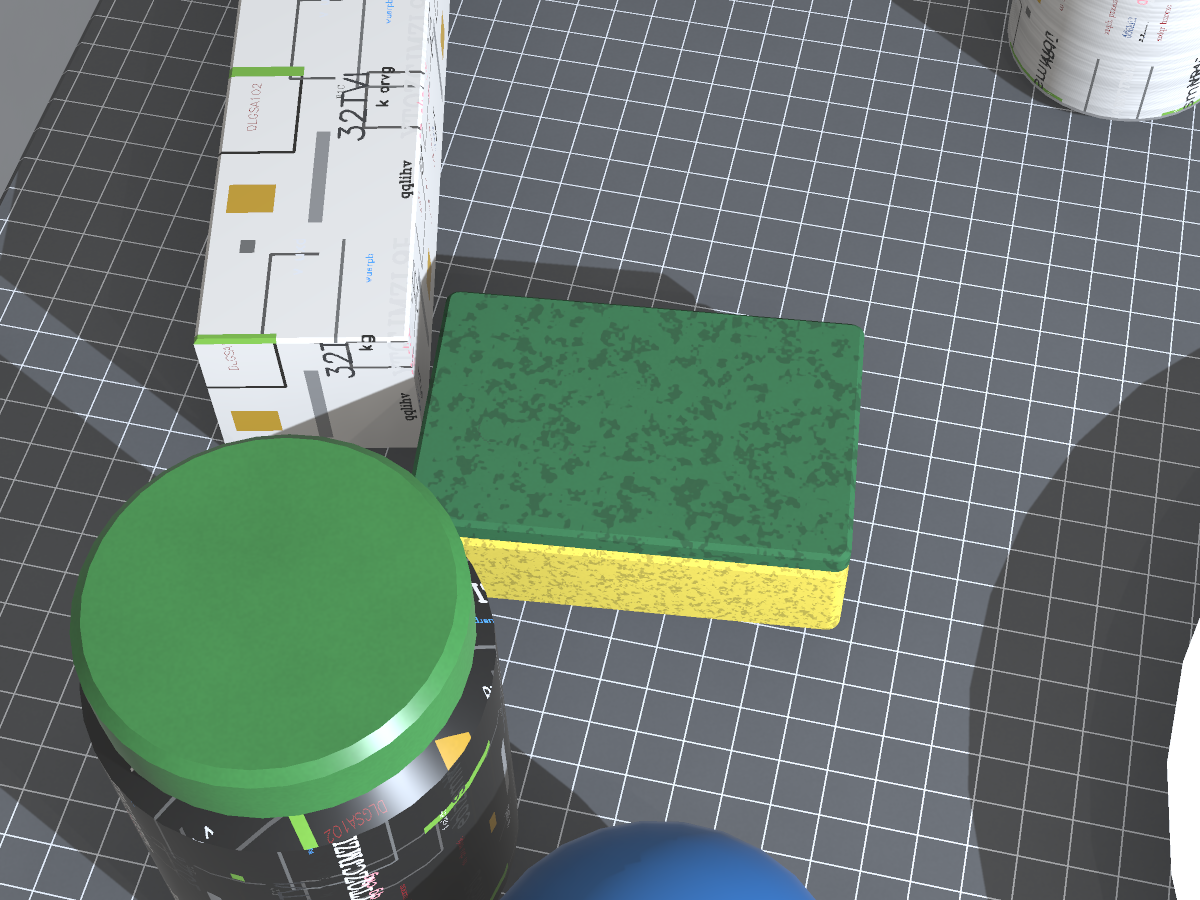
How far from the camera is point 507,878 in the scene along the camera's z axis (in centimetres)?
38.1

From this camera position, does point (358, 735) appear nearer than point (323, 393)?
Yes

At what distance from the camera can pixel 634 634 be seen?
16.33 inches

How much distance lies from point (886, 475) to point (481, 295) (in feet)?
0.307

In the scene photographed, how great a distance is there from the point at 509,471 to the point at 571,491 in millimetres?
13

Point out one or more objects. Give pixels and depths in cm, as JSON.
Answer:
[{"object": "sponge", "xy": [647, 456], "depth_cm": 40.2}]

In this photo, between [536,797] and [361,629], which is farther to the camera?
[536,797]

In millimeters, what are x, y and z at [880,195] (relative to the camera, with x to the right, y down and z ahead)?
(65, -59, 476)

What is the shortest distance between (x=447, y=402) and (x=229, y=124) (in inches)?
3.24

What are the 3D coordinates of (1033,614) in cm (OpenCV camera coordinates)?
(8.8, 3.3, 41.6)

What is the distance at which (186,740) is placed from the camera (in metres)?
0.298

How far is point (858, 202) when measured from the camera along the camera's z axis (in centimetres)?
47.5

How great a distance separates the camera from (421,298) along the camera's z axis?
434 millimetres

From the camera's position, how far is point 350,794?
1.002ft

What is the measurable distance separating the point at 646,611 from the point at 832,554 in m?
0.045

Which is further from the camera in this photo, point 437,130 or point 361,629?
point 437,130

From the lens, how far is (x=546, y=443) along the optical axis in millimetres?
404

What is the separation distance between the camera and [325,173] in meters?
0.430
